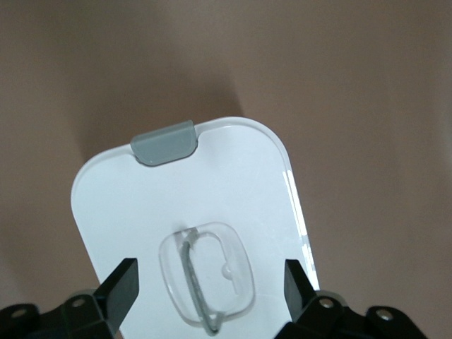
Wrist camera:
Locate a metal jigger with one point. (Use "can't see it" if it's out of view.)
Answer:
can't see it
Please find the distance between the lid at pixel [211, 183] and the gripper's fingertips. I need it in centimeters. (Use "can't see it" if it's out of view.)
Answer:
13.1
